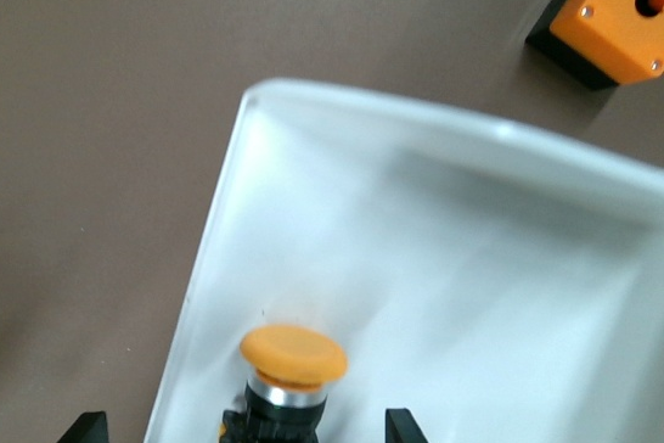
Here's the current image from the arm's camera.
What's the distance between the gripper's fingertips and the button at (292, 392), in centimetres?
1.9 centimetres
